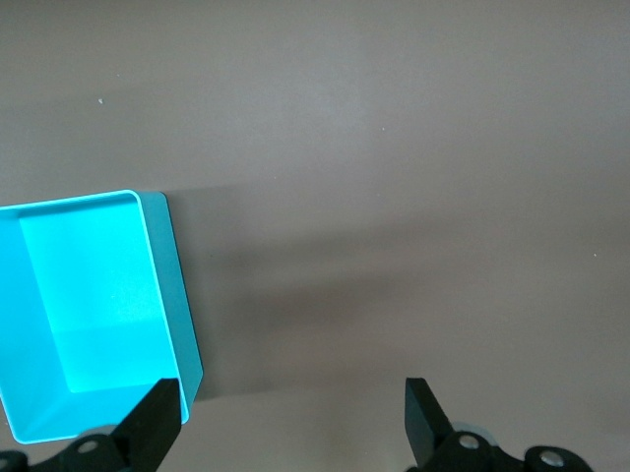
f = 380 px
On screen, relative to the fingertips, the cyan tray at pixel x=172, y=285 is higher.
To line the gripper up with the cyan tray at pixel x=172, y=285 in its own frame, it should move 19.0 centimeters left and 3.2 centimeters down.
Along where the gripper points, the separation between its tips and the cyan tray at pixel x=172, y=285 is 35.7 centimeters.
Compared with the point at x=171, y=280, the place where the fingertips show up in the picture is lower.
